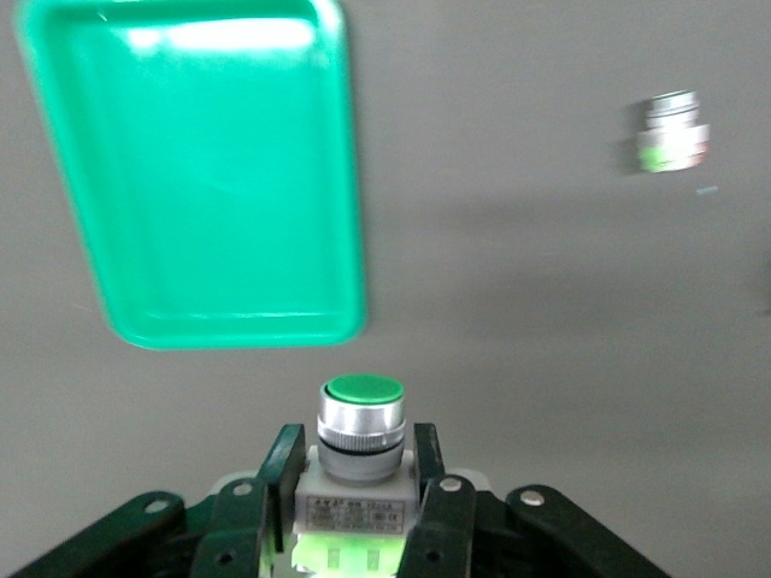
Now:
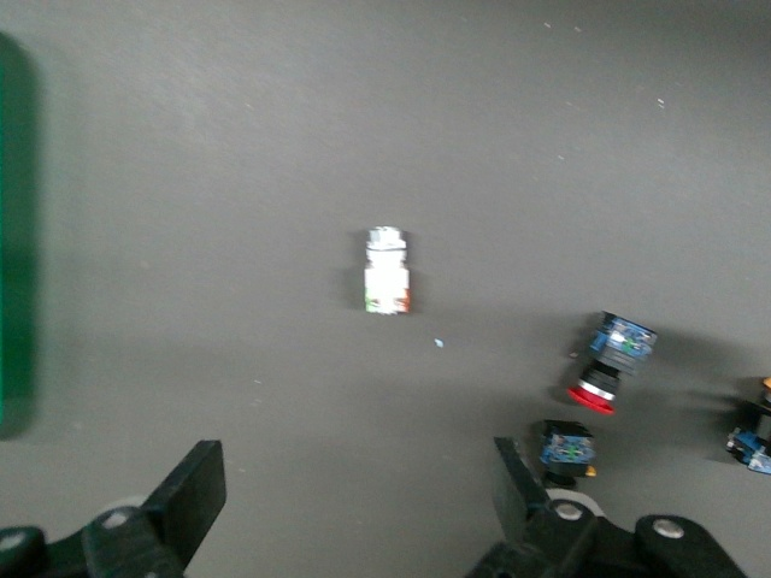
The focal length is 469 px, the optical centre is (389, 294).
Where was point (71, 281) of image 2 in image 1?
[395, 198]
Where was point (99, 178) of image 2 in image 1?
[412, 103]
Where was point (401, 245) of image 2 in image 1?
[692, 105]
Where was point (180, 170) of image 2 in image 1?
[480, 80]
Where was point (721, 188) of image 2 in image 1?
out of view
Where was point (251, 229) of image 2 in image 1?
[544, 120]
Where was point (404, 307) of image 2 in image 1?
[698, 160]
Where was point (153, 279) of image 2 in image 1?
[462, 183]
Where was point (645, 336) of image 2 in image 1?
out of view
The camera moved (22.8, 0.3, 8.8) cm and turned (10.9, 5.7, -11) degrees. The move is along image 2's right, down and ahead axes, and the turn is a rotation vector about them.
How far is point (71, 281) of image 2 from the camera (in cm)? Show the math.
Match in image 1: (395, 198)
Lens distortion: small
Corrected for the turn = (395, 198) rotated by (-10.9, -5.7, 11) degrees = (358, 286)
Disparity in x = 358 - 71 = 287 px
Pixels from centre = 358 - 389 = -31 px
Depth = (focal length · move right - pixels from centre · move ahead) / disparity = (469 · 22.8 - (-31) · 8.8) / 287 = (10693.2 - (-272.8)) / 287 = 10966 / 287 = 38.2 cm
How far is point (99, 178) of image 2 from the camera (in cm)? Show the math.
Match in image 1: (412, 103)
Lens distortion: small
Corrected for the turn = (412, 103) rotated by (-10.9, -5.7, 11) degrees = (391, 204)
Disparity in x = 391 - 99 = 292 px
Pixels from centre = 391 - 389 = 2 px
Depth = (focal length · move right - pixels from centre · move ahead) / disparity = (469 · 22.8 - 2 · 8.8) / 292 = (10693.2 - 17.6) / 292 = 10675.6 / 292 = 36.6 cm
